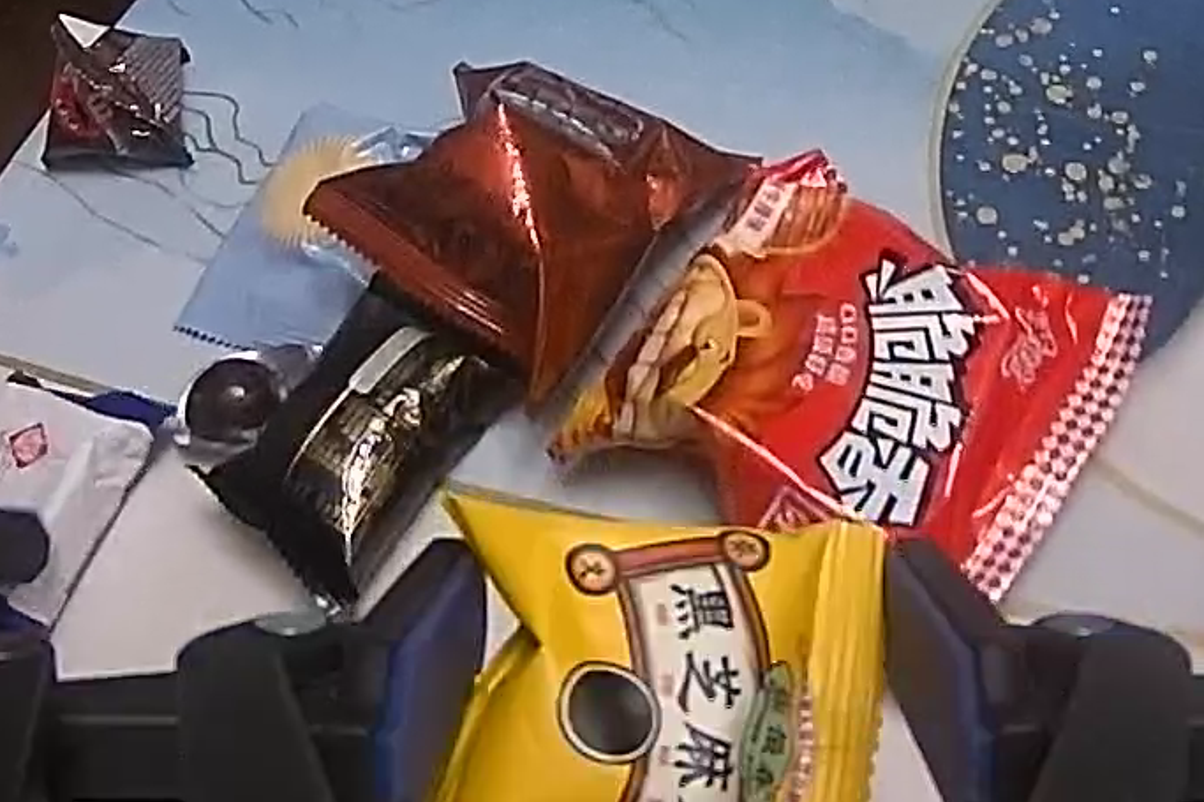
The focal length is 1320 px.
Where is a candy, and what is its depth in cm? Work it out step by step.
Location: (847, 369)
Opposite edges: (669, 298), (1072, 480)
Apparent span = √((1072 - 669)² + (480 - 298)²) = 442 px
Actual span ≈ 9.7 cm
Depth = focal length × actual span / apparent span = 1320 × 9.7 / 442 = 29.0 cm
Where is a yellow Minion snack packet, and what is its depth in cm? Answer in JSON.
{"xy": [670, 735], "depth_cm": 12.5}
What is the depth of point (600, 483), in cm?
30.5
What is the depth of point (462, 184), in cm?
29.8
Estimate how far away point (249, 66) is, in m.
0.43
